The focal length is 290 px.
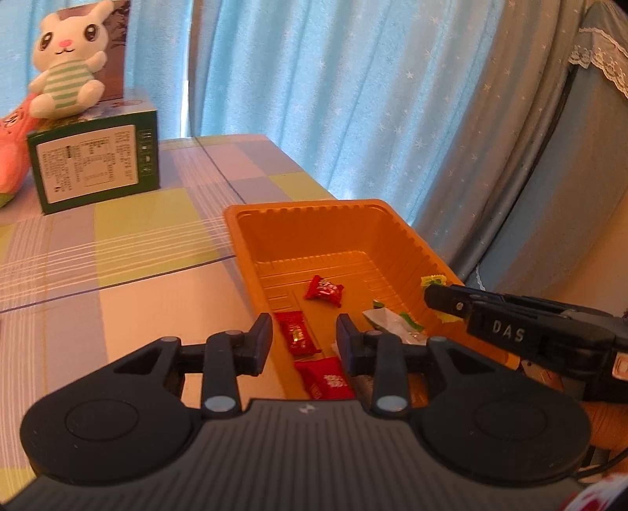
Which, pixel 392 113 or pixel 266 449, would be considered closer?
pixel 266 449

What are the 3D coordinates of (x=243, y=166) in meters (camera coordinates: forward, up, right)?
(0.525, 0.153, -0.119)

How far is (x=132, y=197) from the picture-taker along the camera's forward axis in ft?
1.25

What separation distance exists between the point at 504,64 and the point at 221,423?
120.1 centimetres

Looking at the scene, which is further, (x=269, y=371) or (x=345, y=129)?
(x=345, y=129)

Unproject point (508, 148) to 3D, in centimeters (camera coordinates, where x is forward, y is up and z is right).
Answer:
(86.7, 37.4, 75.6)

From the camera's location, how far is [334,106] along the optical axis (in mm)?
706

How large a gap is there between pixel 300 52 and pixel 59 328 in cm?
72.2

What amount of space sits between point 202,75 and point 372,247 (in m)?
0.53

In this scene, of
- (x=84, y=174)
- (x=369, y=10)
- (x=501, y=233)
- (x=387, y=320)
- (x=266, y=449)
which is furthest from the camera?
(x=501, y=233)

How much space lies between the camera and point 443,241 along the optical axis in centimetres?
117.2

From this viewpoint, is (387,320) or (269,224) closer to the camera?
(387,320)

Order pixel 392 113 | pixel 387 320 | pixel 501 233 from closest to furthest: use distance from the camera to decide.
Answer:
pixel 387 320 < pixel 392 113 < pixel 501 233

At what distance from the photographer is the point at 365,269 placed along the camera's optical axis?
0.37m

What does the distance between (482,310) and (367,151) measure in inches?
31.54

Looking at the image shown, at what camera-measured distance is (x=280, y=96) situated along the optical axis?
0.67 metres

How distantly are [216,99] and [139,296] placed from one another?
0.57 meters

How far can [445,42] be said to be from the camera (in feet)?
2.04

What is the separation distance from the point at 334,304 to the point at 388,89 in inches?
27.47

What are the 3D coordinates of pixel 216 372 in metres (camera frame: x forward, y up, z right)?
(0.073, -0.034, -0.025)

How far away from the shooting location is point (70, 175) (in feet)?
1.01

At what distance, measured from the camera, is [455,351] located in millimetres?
83

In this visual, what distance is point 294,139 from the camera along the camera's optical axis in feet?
2.52
